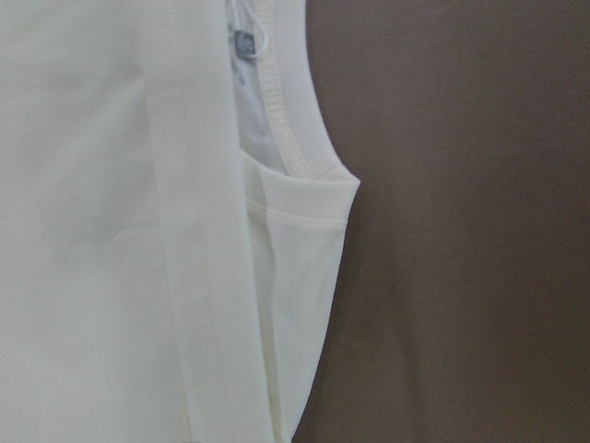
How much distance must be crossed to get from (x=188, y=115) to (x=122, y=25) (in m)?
0.064

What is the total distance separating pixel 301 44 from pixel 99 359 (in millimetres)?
198

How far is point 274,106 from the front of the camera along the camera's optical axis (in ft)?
0.755

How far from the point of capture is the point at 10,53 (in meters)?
0.233

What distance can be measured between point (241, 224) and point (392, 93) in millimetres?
108

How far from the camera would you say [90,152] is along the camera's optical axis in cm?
22.7

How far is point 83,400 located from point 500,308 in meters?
0.220

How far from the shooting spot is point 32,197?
22.6 cm

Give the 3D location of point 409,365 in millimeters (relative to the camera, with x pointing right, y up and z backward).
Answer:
(59, -75, -221)

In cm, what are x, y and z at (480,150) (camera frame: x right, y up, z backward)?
(10.0, 3.7, -23.0)

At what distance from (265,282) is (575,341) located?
0.542 feet

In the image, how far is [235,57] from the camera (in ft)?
0.762

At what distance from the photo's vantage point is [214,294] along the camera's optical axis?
0.221m

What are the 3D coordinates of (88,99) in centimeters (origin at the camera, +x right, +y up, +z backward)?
(-11.2, 6.5, -23.0)

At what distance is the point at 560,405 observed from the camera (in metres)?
0.219

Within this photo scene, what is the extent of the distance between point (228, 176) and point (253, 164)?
0.048 ft

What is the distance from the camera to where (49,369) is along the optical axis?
0.219 m

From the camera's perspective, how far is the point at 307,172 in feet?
0.745
